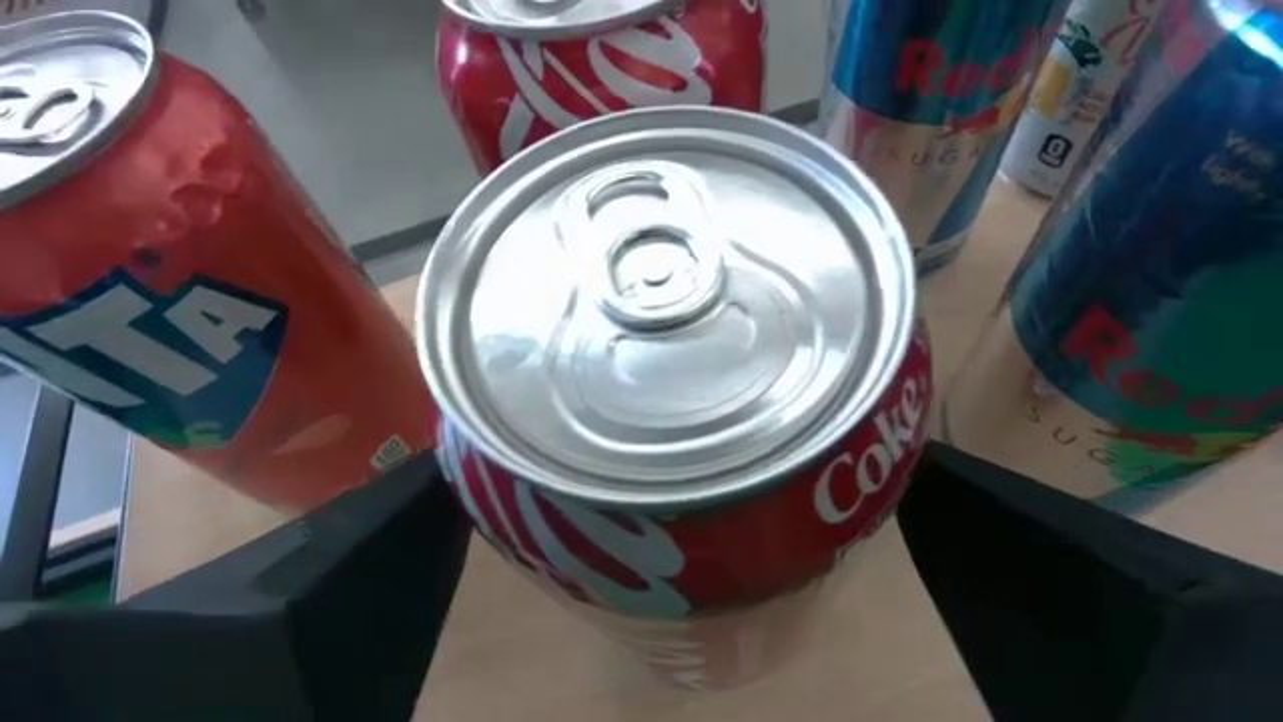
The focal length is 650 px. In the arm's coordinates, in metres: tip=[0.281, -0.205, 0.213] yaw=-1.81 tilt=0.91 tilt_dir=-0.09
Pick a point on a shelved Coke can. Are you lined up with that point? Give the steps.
Shelved Coke can: pixel (672, 402)
Spot straight below the gripper: (704, 474)
Offset right in the picture: about 0.000 m
Offset up in the picture: about -0.010 m (measured in the arm's xy plane; from this camera angle, the point appears above the landing spot)
Picture right, in the arm's axes = (cos(yaw), sin(yaw)) = (cos(-1.81), sin(-1.81)) = (-0.237, -0.972)
Picture up, in the arm's axes = (-sin(yaw), cos(yaw)) = (0.972, -0.237)
Move = offset right * picture right + offset up * picture up = 0.000 * (-0.237, -0.972) + (-0.010) * (0.972, -0.237) = (-0.010, 0.002) m
Target = tip + move = (0.281, -0.205) + (-0.010, 0.002) = (0.271, -0.203) m
Length of the move = sqrt((-0.010)^2 + 0.002^2) = 0.010 m
Lined up (within 0.02 m)? 0.010 < 0.02, so yes
